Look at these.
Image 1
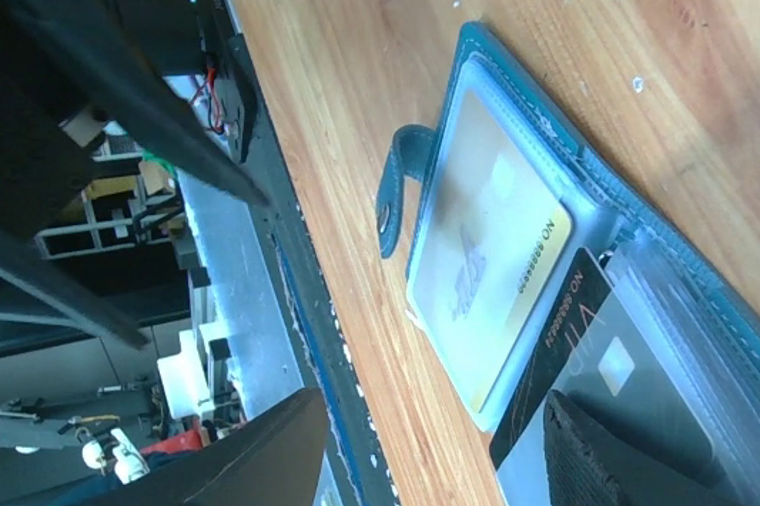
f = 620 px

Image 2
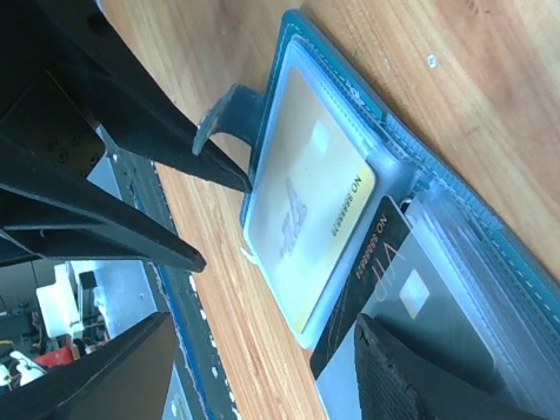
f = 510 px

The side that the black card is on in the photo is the right.
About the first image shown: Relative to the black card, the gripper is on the left.
